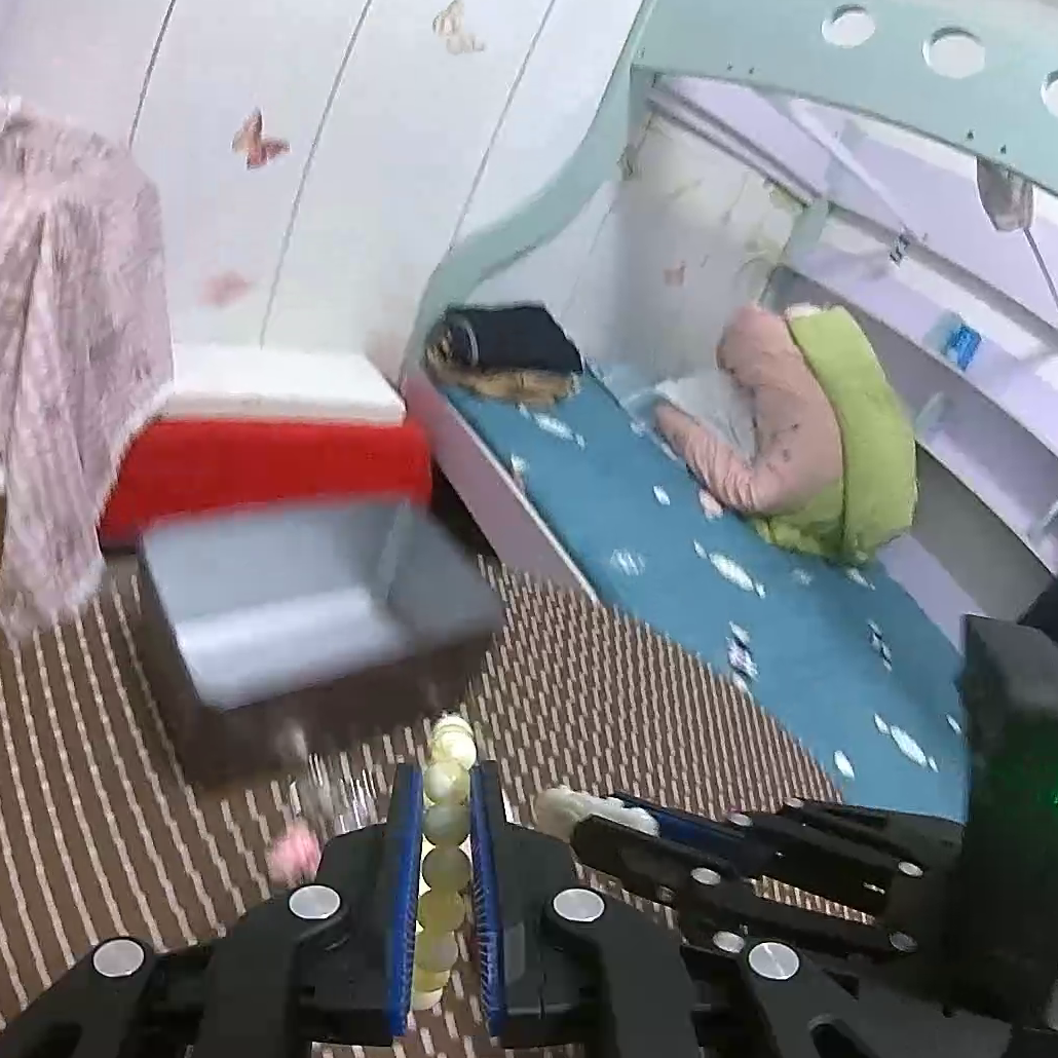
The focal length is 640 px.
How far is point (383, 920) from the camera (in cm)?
7.5
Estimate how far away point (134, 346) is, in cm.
98.0
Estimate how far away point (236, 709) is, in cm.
21.3
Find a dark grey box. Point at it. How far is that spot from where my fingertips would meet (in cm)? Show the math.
Where the fingertips would meet: pixel (450, 789), depth ≈ 13.1 cm
Dark grey box: pixel (296, 632), depth ≈ 32.6 cm
Ahead = object depth - fingertip depth = 32.6 - 13.1 = 19.5 cm
Right of the fingertips ≈ -8.1 cm
Down from the fingertips ≈ -3.0 cm
Straight-line distance = sqrt(ahead^2 + right^2 + down^2) = sqrt(19.5^2 + (-8.1)^2 + (-3.0)^2) = 21.3 cm
